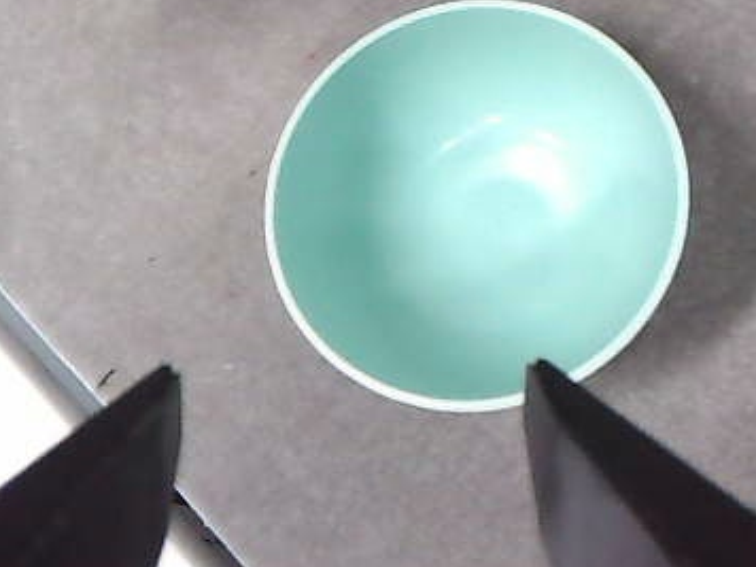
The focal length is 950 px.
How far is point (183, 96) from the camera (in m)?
0.38
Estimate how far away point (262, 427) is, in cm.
32.4
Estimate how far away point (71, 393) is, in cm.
35.2
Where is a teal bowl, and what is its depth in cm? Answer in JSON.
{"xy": [480, 187], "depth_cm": 32.5}
